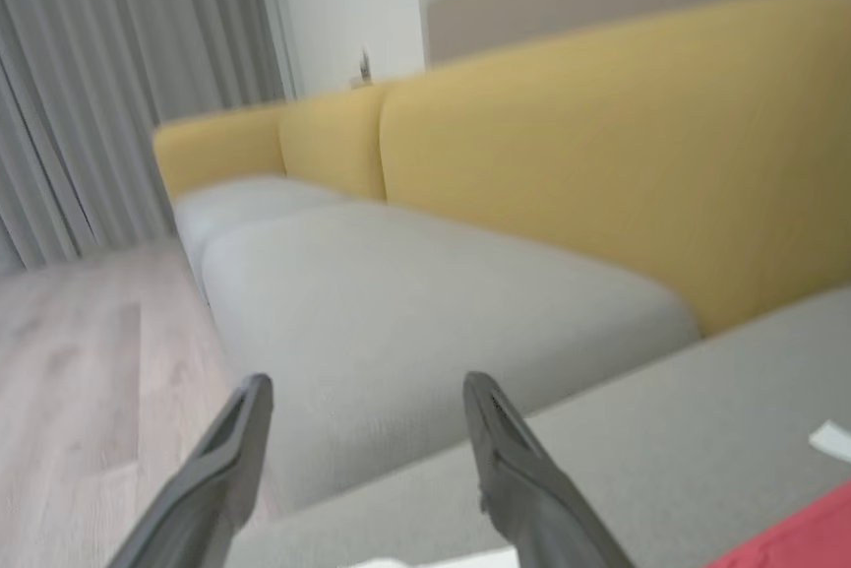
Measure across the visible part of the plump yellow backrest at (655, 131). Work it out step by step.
Real size ≈ 43.2 cm
Edge pixels: (634, 21), (689, 303)
Apparent size = √((689 − 634)² + (303 − 21)²) = 287 px
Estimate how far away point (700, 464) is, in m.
0.31
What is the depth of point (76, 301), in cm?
220.1
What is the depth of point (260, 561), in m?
0.31
